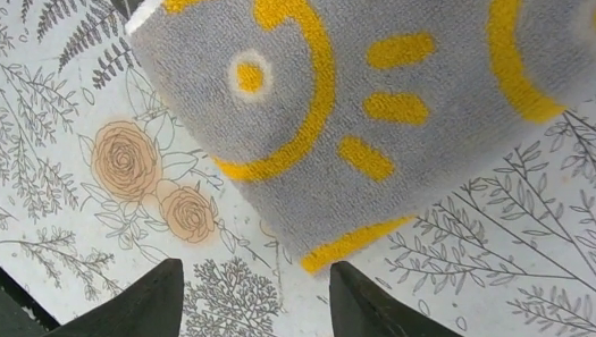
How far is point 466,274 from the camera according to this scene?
19.4 cm

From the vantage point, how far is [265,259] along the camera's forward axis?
0.721ft

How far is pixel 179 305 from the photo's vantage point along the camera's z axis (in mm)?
136

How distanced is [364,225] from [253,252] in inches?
2.30

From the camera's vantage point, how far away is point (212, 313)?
0.234 metres

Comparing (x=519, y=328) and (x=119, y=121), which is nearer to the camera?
(x=519, y=328)

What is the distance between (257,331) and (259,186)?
77mm

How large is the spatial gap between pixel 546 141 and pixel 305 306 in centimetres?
11.6

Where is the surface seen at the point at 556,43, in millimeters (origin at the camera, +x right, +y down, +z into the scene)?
(75, -36, 152)

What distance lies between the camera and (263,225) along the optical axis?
0.216 meters

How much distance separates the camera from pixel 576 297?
0.603ft

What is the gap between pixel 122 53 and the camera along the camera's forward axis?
22.3cm

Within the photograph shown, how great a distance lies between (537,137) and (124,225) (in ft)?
0.608

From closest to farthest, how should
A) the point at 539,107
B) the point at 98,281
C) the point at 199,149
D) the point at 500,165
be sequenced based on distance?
the point at 539,107, the point at 500,165, the point at 199,149, the point at 98,281

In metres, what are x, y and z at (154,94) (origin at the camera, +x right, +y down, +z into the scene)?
(-0.065, -0.033, 0.221)

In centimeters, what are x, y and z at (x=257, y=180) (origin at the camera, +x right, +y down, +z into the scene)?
(-1.7, 0.5, 19.8)

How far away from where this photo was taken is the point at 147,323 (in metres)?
0.095

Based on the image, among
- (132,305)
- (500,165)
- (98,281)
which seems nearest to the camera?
(132,305)

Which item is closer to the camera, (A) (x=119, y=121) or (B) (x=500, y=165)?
(B) (x=500, y=165)

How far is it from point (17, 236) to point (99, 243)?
59 mm

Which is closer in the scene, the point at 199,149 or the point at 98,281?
the point at 199,149

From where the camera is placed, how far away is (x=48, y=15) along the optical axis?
0.757 ft

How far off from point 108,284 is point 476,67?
203 millimetres
